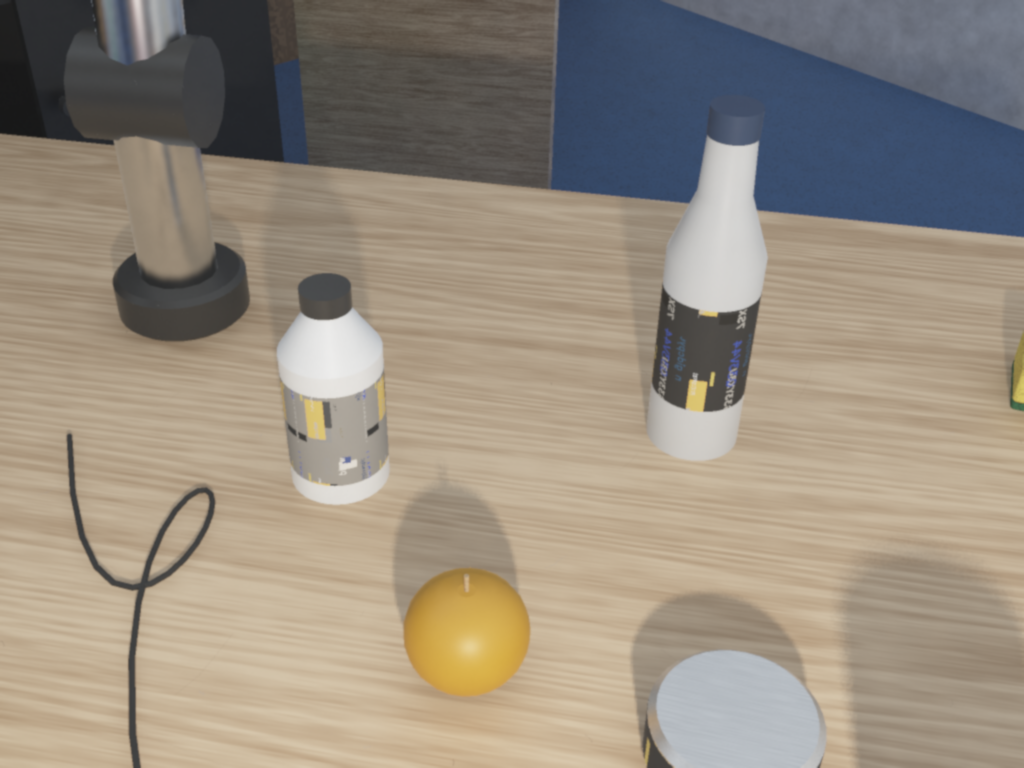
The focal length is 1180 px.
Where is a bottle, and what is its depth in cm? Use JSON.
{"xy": [333, 395], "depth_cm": 67.5}
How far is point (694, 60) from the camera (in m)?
3.365
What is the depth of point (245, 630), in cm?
64.3
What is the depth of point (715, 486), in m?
0.745
